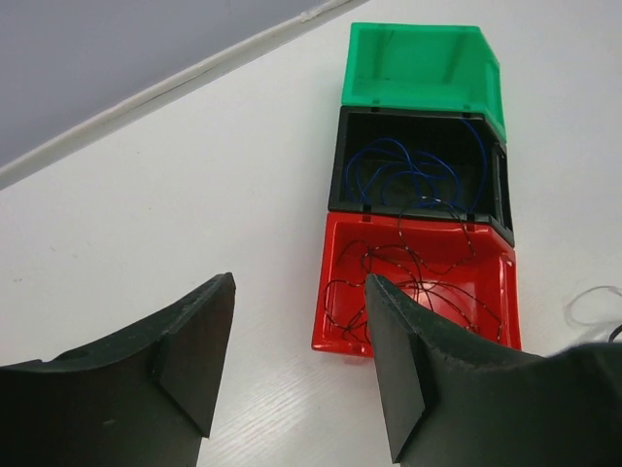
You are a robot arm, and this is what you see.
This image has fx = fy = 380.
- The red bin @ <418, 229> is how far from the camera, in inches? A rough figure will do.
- About 13 inches.
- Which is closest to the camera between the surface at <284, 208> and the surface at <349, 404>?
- The surface at <349, 404>.
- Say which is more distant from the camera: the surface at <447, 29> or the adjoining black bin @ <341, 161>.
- The surface at <447, 29>.
